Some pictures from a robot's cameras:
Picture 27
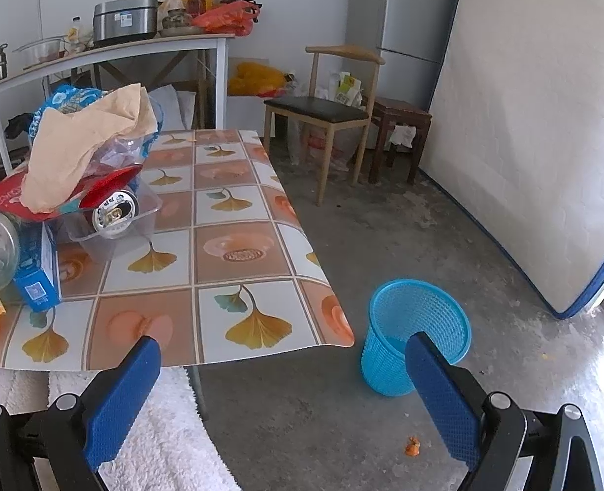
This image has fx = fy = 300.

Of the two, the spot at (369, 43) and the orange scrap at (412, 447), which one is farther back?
the spot at (369, 43)
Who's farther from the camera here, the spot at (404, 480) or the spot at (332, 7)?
the spot at (332, 7)
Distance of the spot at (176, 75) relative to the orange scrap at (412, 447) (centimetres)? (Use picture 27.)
243.1 centimetres
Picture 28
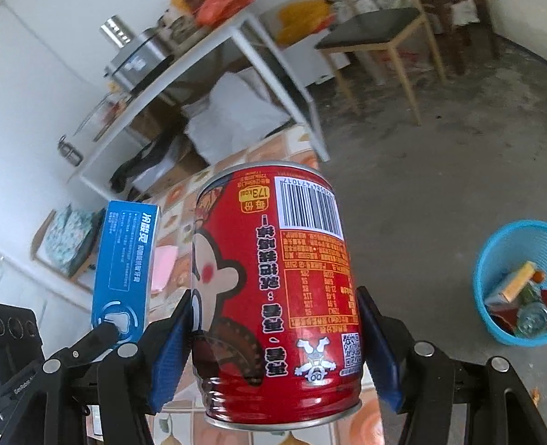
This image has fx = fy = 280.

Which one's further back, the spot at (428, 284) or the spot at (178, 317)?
the spot at (428, 284)
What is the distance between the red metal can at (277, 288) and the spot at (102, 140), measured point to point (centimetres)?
135.3 centimetres
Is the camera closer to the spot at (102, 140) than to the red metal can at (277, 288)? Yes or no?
no
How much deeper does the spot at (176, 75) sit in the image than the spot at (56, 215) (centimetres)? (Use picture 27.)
163.6 centimetres
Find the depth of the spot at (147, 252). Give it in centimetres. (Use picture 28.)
19.8 centimetres
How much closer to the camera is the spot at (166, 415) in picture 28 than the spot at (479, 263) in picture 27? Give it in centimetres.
85.2 centimetres
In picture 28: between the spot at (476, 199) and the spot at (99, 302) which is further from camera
the spot at (476, 199)
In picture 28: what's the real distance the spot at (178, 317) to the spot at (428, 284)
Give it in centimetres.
74.3 centimetres
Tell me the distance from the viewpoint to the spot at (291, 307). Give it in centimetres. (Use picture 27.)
26.1 centimetres
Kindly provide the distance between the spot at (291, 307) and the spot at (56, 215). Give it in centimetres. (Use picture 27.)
22.5 centimetres
